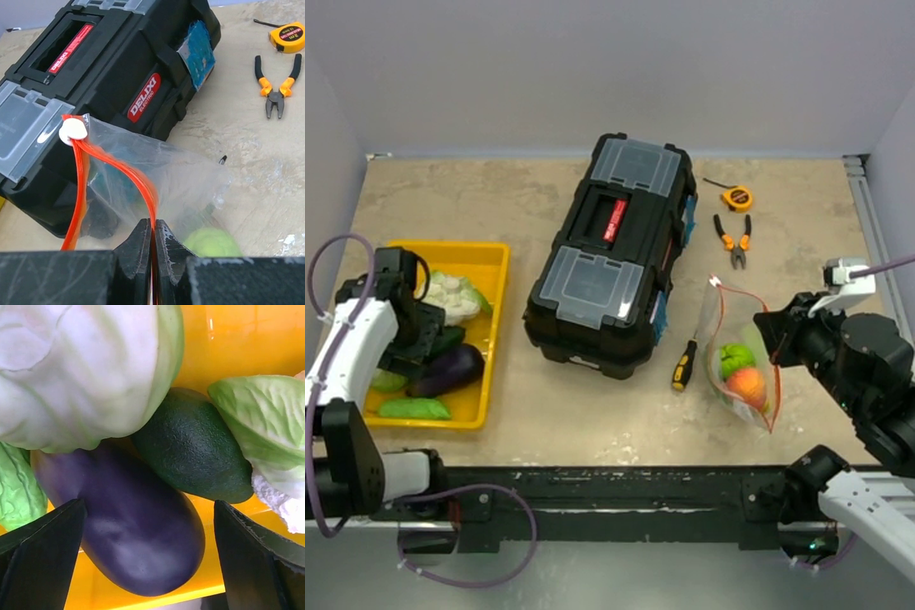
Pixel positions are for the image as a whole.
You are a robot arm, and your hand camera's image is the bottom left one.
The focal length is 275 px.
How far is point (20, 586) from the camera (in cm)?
8.0
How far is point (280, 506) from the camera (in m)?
0.150
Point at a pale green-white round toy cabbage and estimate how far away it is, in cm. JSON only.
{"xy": [47, 368], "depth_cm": 8.6}
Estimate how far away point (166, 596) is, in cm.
20.5
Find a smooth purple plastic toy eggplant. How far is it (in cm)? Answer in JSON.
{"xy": [143, 553], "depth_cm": 14.5}
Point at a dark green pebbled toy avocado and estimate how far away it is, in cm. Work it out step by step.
Pixel: (193, 451)
Endpoints: (170, 484), (227, 426)
Size in the image = √((227 − 170)² + (484 − 426)²) = 81 px
Real size ≈ 4.6 cm
Depth = focal length × real size / size in the image = 275 × 4.6 / 81 = 15.6 cm
